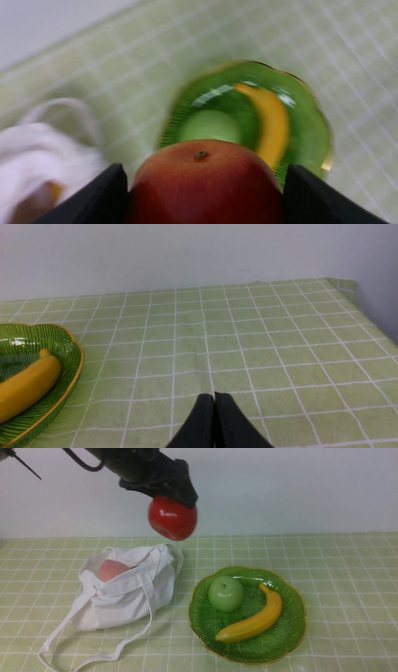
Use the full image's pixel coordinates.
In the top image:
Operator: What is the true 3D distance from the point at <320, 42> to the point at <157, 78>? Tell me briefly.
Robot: roughly 0.30 m
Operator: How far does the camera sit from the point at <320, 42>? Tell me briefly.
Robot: That's 0.50 m.
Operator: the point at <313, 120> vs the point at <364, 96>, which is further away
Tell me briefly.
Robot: The point at <364, 96>, by depth.
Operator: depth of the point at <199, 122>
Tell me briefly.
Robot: The point at <199, 122> sits about 0.35 m away.
